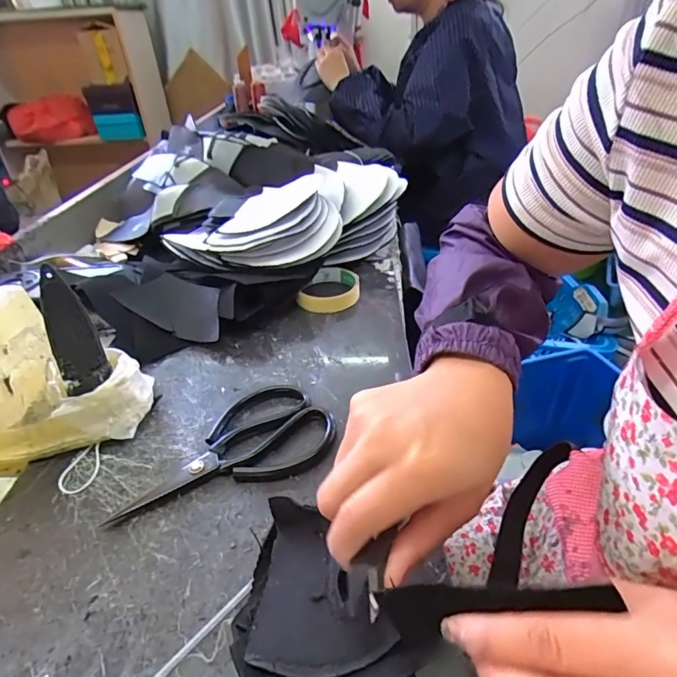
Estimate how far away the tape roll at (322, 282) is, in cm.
59.8
